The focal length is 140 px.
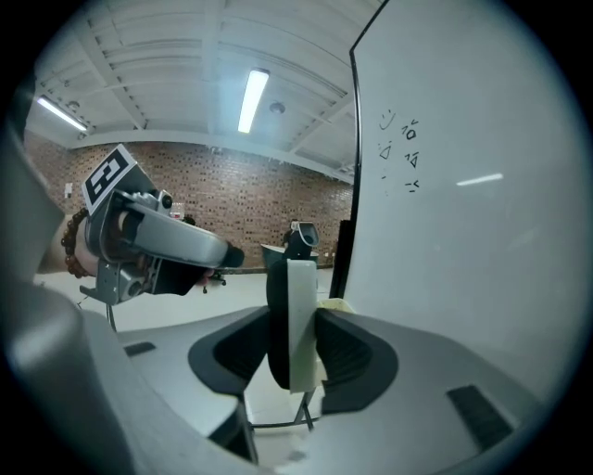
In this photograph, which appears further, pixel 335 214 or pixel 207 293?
pixel 335 214

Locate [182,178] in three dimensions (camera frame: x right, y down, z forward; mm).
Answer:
(-2083, -1051, 2045)

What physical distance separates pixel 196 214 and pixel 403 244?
2.90 metres

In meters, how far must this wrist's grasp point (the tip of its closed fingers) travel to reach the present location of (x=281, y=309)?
0.01

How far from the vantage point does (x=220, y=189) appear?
2.39 metres

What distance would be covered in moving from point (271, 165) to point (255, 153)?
41.5cm

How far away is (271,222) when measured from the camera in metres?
2.95

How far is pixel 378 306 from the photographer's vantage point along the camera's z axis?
184 millimetres

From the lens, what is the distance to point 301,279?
98 mm

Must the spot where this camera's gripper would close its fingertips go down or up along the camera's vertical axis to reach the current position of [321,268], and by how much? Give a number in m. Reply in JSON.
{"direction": "down", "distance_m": 0.839}

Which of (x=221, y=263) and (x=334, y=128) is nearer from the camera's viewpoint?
(x=221, y=263)

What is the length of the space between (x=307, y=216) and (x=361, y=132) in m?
3.11

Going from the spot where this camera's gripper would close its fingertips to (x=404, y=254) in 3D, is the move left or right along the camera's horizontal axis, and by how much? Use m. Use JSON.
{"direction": "right", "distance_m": 0.146}

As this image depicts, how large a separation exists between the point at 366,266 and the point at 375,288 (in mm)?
42

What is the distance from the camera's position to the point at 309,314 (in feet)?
0.31

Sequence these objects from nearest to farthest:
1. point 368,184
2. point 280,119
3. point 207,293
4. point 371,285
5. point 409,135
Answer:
point 409,135
point 371,285
point 368,184
point 207,293
point 280,119

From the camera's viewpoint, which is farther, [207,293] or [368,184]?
[207,293]

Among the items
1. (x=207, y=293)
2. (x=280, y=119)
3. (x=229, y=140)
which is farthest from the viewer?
(x=229, y=140)

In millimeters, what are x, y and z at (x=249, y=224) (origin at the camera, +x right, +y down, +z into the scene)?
(-950, -240, 2743)

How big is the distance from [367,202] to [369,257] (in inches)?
3.87

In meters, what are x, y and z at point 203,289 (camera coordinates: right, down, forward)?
(-1.441, 0.835, 1.853)

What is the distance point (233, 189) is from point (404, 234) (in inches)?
112.94

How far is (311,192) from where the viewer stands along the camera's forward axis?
10.931ft

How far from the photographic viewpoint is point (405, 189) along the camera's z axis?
15.6 cm

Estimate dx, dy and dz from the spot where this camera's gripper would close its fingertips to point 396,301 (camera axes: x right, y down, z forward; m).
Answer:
(0.141, 0.035, 0.048)

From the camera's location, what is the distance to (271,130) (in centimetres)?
234.9
